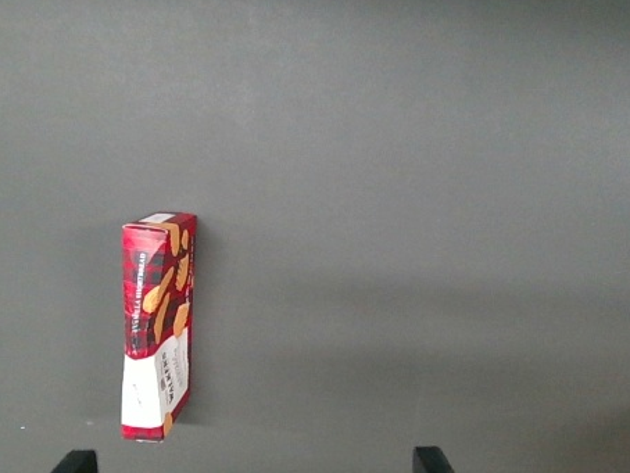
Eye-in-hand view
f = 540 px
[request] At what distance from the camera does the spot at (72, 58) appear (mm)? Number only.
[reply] 499
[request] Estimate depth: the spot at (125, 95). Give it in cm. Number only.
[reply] 50.7
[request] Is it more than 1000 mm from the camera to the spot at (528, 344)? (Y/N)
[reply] N
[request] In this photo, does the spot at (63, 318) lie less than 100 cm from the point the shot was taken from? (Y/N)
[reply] Y
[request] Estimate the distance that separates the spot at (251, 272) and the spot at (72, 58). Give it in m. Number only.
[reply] 0.259
